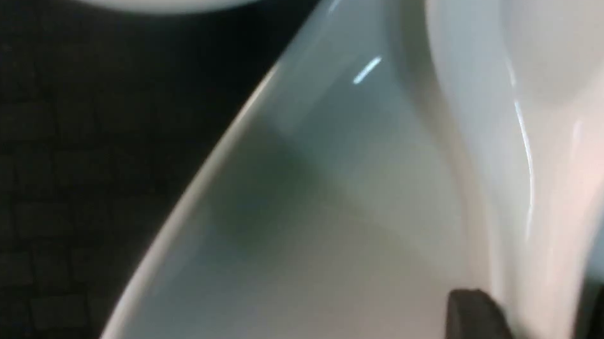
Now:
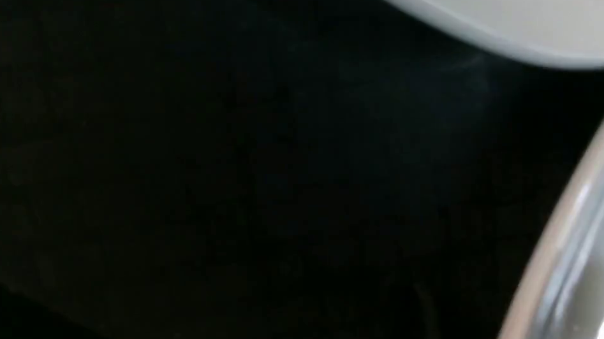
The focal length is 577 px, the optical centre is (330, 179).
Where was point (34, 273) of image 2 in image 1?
out of view
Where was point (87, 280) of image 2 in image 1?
out of view
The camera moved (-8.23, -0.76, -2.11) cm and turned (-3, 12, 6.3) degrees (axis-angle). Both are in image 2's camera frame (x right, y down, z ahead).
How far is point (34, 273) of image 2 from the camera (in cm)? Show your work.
Same point in image 1: out of view, so can't triangulate
Estimated depth ≈ 12.3 cm
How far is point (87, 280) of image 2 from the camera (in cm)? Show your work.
Same point in image 1: out of view, so can't triangulate
Estimated depth ≈ 12.5 cm
